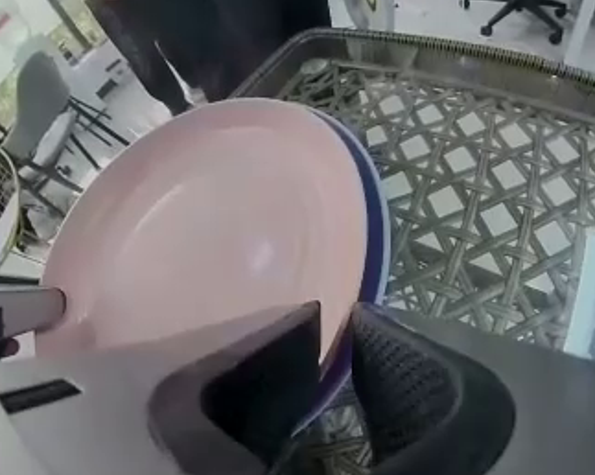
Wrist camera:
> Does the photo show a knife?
no
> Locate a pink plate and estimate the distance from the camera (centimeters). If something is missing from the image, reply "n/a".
<214, 231>, 19.9cm
